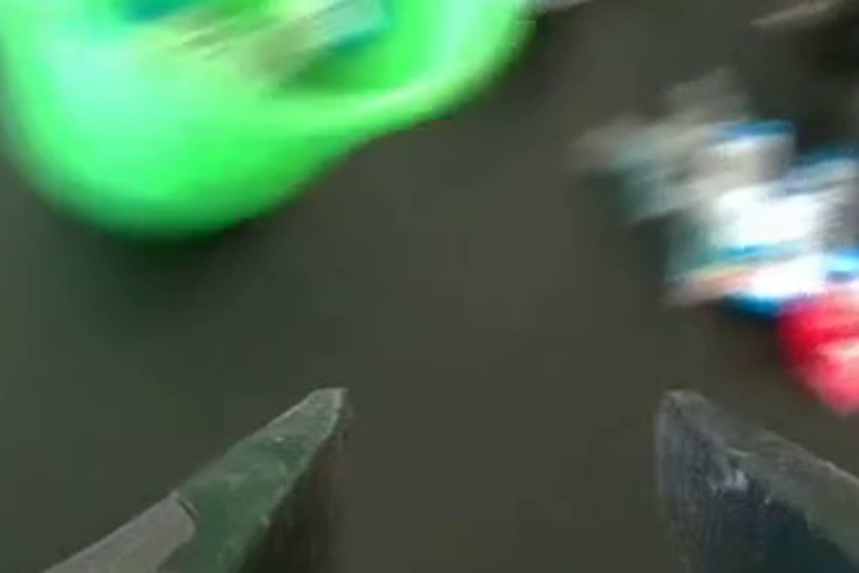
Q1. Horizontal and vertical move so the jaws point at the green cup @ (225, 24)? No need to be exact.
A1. left: 4 in and up: 2 in

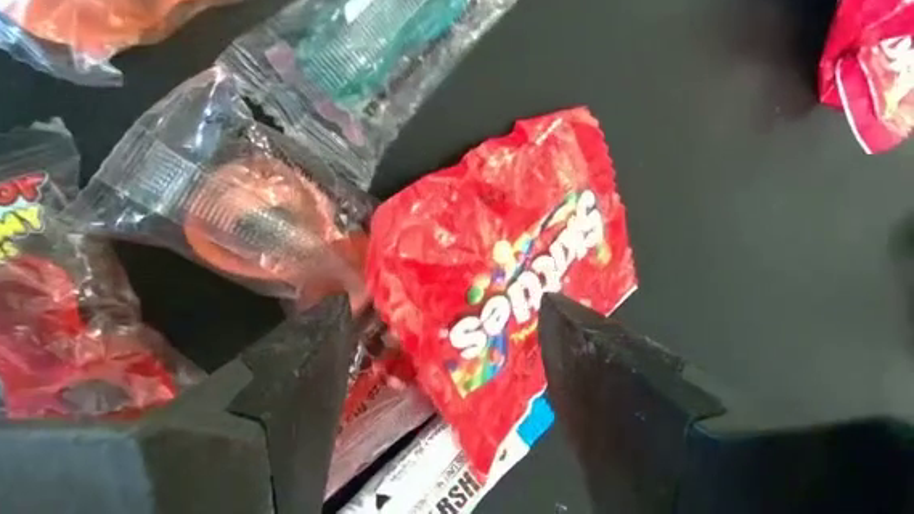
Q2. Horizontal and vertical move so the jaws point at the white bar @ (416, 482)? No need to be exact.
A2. left: 0 in and down: 2 in

